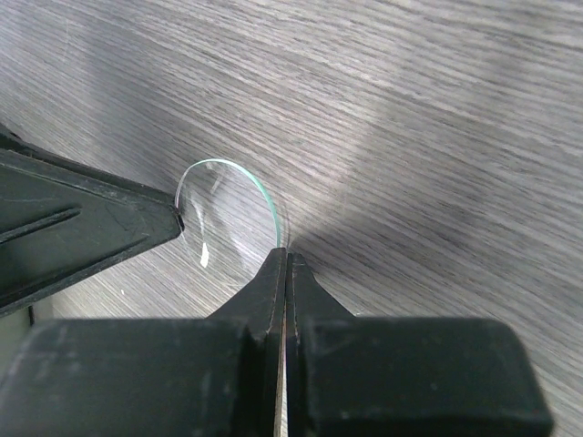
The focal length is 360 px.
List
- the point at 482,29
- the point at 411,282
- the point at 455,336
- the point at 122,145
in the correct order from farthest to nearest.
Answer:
1. the point at 122,145
2. the point at 411,282
3. the point at 482,29
4. the point at 455,336

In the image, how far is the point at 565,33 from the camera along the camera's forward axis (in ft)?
0.286

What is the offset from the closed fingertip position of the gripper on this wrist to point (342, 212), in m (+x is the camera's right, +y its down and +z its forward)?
(0.021, -0.020, -0.016)

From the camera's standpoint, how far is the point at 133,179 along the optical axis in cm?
19.8

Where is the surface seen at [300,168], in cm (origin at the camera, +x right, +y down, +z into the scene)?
(0.3, -1.9, 13.9)

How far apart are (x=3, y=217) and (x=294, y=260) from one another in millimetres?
100

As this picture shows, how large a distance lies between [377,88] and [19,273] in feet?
0.451

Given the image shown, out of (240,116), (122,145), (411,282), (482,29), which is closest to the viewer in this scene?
(482,29)

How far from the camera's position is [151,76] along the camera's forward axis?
0.168 metres

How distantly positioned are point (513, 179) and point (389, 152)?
0.122 feet

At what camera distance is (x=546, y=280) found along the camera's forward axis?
0.104 meters

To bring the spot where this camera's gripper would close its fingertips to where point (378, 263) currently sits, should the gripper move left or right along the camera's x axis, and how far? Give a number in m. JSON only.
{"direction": "right", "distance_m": 0.034}

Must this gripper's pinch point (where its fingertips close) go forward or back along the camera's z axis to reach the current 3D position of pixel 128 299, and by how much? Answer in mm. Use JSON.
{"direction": "forward", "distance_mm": 88}

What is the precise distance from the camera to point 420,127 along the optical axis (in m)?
0.111

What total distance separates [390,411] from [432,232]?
0.317 ft

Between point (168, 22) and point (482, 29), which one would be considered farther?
point (168, 22)

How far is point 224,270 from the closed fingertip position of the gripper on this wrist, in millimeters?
43

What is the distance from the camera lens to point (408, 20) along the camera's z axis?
10.5 cm

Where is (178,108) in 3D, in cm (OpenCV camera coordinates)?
(-5.3, -5.1, 16.5)

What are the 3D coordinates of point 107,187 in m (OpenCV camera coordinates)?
(-0.069, -0.011, 0.131)

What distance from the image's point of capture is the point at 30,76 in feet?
0.748

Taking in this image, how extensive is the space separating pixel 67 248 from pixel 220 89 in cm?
8.5

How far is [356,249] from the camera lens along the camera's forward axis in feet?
0.442

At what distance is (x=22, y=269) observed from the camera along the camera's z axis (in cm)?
12.3

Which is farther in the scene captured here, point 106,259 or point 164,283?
point 164,283

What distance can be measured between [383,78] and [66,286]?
0.132m

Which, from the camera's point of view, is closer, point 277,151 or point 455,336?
point 455,336
